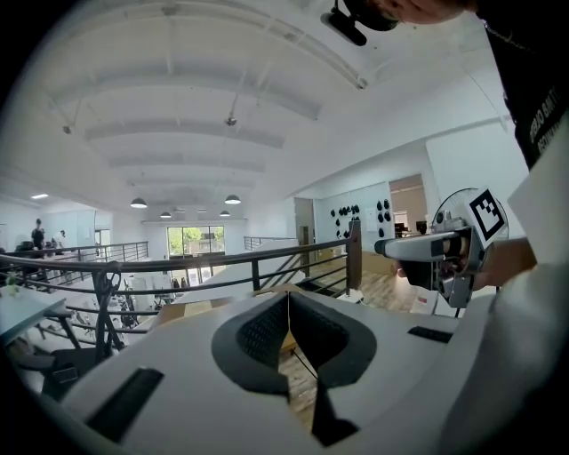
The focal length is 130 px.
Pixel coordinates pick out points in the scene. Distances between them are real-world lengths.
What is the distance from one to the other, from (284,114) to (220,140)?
1.850 metres

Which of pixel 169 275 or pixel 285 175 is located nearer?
pixel 285 175

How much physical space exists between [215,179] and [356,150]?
5.148 metres

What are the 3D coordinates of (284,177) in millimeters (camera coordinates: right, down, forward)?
(-62, -1429, 3721)

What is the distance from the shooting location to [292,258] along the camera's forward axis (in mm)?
2900

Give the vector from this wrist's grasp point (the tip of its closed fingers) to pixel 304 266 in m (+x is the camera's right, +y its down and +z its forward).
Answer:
(0.187, 0.367, 1.282)

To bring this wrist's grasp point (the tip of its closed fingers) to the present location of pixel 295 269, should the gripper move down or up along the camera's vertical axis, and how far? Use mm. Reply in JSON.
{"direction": "down", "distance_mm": 384}

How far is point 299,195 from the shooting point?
4281mm

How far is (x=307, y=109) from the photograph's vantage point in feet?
7.189

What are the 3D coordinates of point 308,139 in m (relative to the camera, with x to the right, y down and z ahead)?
(0.500, -1.994, 2.739)

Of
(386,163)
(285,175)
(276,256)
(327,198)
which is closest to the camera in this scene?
(276,256)

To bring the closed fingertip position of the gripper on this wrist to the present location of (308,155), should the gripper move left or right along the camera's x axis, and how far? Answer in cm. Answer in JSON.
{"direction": "right", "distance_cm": 50.5}

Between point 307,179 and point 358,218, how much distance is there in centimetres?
204.7

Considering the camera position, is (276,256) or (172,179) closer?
(276,256)

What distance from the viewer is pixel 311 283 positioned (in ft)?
8.806

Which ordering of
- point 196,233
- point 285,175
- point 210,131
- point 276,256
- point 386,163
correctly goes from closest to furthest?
1. point 276,256
2. point 386,163
3. point 210,131
4. point 285,175
5. point 196,233

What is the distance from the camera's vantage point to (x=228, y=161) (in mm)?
4053

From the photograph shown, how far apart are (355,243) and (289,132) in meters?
3.128

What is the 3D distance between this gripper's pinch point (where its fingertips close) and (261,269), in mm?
2639

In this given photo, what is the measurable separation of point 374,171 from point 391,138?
1087 millimetres

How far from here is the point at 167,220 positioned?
5166 mm

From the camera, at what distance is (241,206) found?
21.948 feet

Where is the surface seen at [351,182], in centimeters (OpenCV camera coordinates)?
(177.8, -120.7, 334.5)

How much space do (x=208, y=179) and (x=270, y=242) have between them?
13.535 ft

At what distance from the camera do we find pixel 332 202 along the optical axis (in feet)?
14.780

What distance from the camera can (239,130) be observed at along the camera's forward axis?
2.821 m
